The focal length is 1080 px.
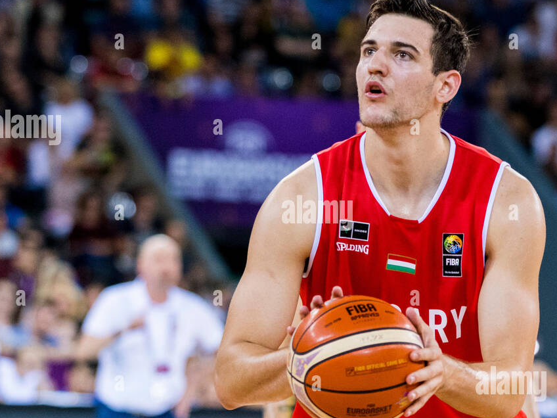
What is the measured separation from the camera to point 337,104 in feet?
35.3

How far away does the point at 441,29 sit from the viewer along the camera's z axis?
3870 mm

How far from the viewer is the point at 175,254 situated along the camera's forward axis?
23.5ft

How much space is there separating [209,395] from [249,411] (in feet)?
2.78

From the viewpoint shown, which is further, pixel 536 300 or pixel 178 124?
pixel 178 124

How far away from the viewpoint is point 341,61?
12183 millimetres

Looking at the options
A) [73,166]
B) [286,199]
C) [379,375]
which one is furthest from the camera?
[73,166]

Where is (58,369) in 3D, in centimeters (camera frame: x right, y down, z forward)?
(-164, 119, 805)

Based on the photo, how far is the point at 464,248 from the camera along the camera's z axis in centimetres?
359

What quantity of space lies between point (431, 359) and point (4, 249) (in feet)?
22.8

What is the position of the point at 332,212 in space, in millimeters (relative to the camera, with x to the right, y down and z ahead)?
(183, 12, 3630)

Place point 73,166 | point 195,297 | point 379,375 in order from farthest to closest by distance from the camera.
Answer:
point 73,166
point 195,297
point 379,375

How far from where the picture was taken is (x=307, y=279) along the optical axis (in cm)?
373

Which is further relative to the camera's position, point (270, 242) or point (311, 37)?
point (311, 37)

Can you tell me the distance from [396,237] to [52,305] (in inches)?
214

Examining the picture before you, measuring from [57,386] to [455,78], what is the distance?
499cm

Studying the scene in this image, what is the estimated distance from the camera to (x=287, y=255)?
3.59 metres

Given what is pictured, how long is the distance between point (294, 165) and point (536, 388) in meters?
3.46

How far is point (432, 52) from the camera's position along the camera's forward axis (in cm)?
383

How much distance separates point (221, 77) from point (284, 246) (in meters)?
8.22

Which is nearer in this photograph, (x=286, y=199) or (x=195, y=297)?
(x=286, y=199)

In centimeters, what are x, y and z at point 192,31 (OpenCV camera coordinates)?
(-97, -200, 1231)

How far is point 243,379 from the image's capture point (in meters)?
3.46
